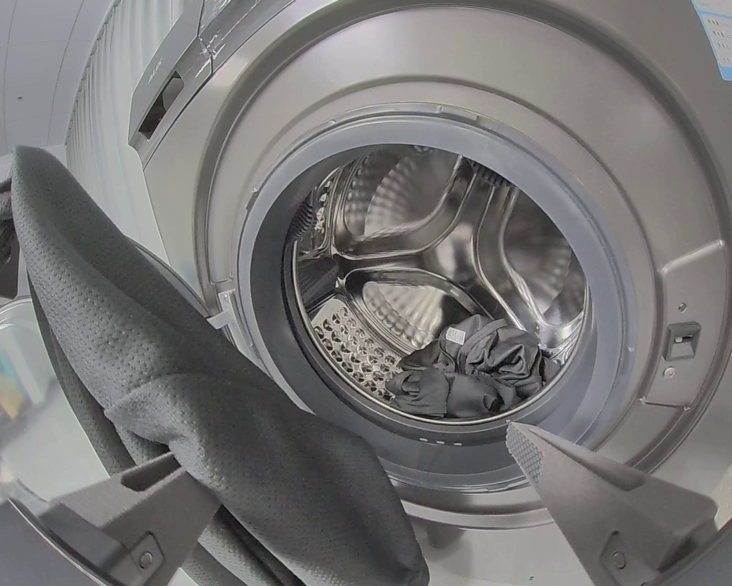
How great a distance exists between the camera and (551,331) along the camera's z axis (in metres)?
0.401

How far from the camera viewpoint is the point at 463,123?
0.116 meters

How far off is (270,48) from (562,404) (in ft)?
1.125

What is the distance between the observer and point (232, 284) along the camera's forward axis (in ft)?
0.889

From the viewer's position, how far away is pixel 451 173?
1.289 ft

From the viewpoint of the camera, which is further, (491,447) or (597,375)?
(491,447)

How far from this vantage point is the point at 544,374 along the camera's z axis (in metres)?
0.329

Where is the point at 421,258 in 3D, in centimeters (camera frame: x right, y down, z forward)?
(9.7, -6.0, 46.1)

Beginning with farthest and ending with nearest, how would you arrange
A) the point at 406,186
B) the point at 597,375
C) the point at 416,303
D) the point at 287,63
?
the point at 416,303
the point at 406,186
the point at 287,63
the point at 597,375

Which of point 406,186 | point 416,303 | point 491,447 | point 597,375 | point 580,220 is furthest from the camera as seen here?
point 416,303

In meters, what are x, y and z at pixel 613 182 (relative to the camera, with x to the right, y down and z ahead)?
(0.119, -0.054, 0.095)

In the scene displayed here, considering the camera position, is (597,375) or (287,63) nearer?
(597,375)

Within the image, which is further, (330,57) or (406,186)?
(406,186)

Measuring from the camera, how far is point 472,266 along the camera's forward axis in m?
0.415

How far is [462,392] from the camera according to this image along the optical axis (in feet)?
1.001

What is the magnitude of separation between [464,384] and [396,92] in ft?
1.003

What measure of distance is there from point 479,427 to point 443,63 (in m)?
0.318

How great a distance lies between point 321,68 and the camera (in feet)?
0.462

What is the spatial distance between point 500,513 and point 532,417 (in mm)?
107

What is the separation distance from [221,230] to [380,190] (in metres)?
0.308

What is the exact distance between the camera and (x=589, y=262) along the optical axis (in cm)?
11.1

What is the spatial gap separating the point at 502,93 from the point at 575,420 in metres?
0.205

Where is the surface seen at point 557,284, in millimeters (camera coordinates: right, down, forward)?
(305, -13, 373)
